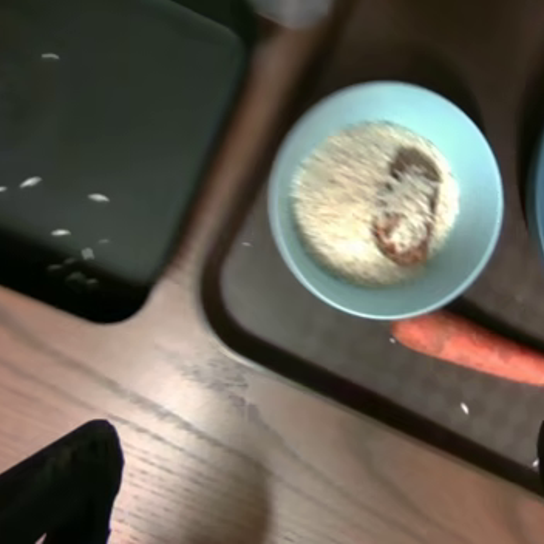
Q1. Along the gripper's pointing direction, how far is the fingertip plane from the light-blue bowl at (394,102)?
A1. Around 21.0 centimeters.

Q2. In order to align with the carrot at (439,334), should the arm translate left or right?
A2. Right.

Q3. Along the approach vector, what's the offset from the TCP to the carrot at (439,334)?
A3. Around 16.8 centimeters.

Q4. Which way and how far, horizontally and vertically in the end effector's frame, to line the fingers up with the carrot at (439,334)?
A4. 6.2 centimeters right; 8.7 centimeters down.

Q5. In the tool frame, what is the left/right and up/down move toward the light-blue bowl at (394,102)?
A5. 3.4 centimeters right; 3.3 centimeters up.

